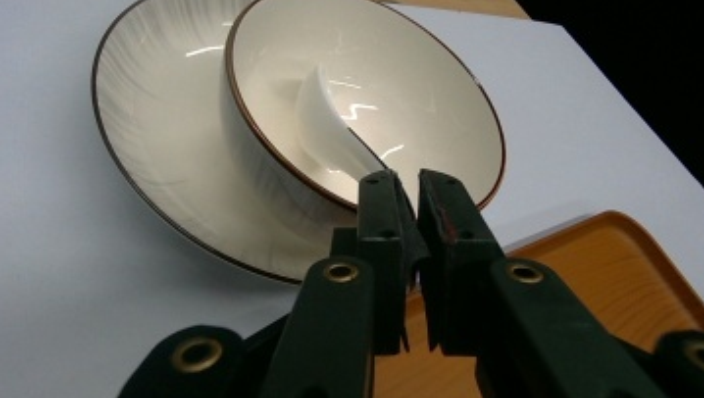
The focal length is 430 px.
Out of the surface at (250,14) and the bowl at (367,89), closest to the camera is the surface at (250,14).
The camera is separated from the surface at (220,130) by 20.0 centimeters.
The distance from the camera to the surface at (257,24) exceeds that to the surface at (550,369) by 10.7 centimeters.
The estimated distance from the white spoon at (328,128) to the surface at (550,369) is 13.1 centimeters.
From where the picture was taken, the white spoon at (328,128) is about 16.9 centimeters away.
